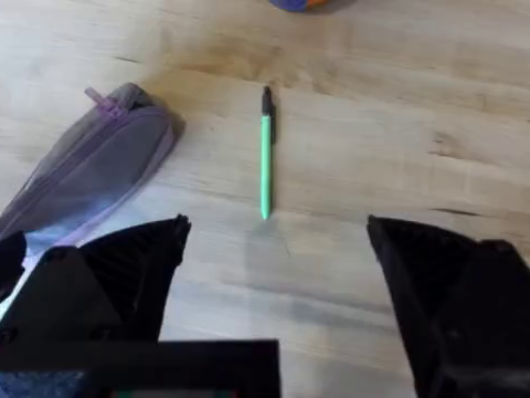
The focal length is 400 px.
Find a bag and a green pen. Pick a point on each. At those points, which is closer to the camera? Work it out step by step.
Bag: pixel (94, 166), depth ≈ 36.5 cm
Green pen: pixel (266, 156), depth ≈ 44.4 cm
Depths: 36.5 < 44.4
Closer: bag
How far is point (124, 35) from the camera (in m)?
0.466
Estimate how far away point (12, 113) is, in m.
0.461
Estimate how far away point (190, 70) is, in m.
0.461
